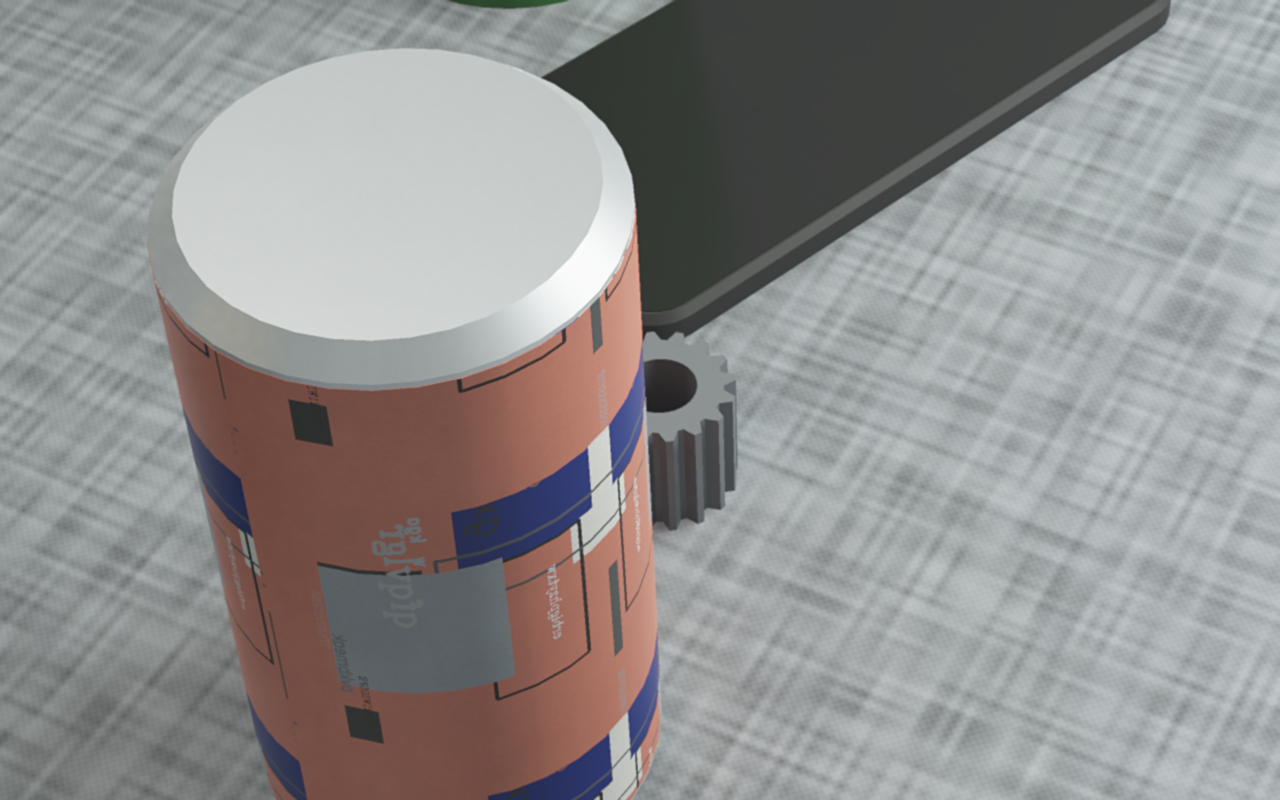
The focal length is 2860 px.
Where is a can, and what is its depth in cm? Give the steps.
Location: (420, 427)
Opposite edges: (190, 441), (645, 417)
Apparent size = √((645 − 190)² + (441 − 417)²) = 456 px
Real size ≈ 6.4 cm
Distance from the camera = focal length × real size ÷ apparent size = 2860 × 6.4 ÷ 456 = 40.1 cm
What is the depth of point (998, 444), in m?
0.512
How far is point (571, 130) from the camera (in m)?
0.390
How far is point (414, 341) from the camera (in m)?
0.364
